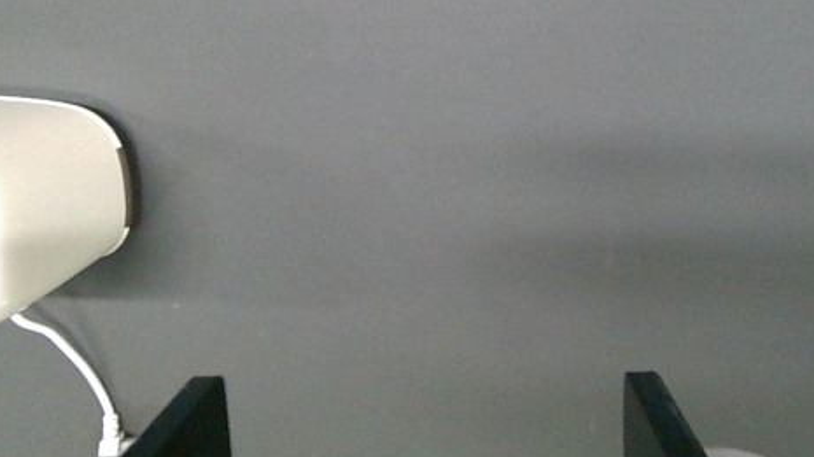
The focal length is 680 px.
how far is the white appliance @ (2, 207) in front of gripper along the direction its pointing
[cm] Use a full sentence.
The gripper's remaining advance to be level with the white appliance @ (2, 207) is 26.4 cm.

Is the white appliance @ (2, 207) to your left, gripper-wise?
Yes

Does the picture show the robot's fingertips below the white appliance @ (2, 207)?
Yes.

